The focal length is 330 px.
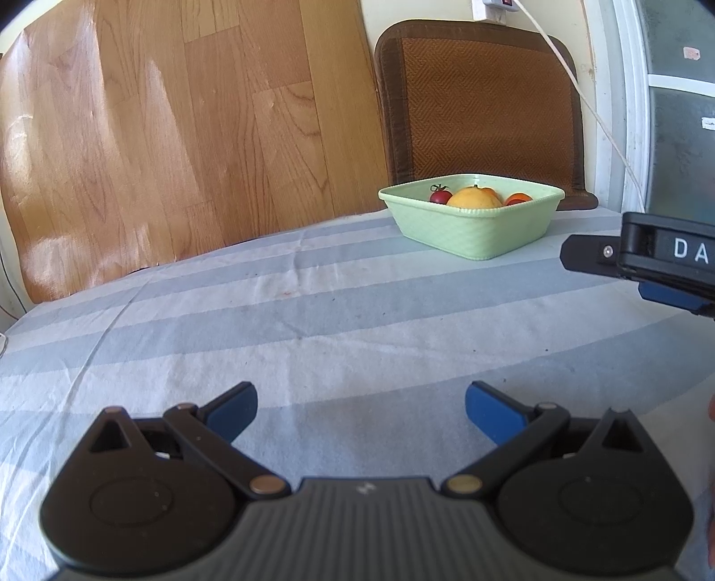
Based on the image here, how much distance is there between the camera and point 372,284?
0.283 meters

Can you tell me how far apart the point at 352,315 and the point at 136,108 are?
1.558 feet

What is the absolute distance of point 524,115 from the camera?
43.7 centimetres

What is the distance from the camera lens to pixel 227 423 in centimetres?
10.6

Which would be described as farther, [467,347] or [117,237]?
[117,237]

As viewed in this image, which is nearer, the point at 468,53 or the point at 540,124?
the point at 468,53

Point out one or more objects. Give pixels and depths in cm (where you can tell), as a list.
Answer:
- small red tomato (440, 195)
- large yellow-orange fruit (474, 199): 29.2 cm
- pale green basket (474, 233): 27.9 cm

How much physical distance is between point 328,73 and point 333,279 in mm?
318

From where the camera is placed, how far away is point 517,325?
0.682 ft

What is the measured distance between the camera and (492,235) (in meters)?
0.280

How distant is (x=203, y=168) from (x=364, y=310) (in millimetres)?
368

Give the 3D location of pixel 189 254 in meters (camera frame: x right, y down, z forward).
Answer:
(-0.286, -0.088, 0.477)

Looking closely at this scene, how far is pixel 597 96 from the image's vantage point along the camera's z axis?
42.6 centimetres

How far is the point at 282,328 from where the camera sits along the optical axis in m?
0.240

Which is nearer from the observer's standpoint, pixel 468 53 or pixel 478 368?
pixel 478 368

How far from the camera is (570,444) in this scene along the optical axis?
79mm

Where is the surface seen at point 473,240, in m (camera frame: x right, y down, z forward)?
(0.096, -0.062, 0.287)

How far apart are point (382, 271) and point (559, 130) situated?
0.455 m
